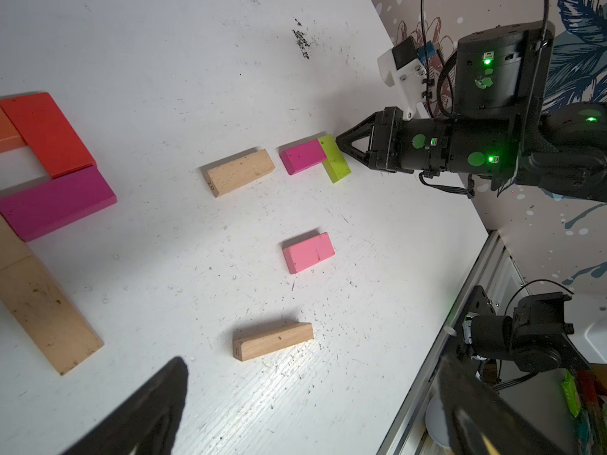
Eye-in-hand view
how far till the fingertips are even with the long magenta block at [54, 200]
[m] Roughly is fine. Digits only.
0.11
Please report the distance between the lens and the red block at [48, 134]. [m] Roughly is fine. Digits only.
0.19
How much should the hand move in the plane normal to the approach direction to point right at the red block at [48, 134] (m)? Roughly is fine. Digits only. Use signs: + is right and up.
[-0.20, 0.06]
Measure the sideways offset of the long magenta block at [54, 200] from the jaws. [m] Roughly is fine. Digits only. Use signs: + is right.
-0.19
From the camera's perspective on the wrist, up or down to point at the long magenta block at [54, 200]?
up
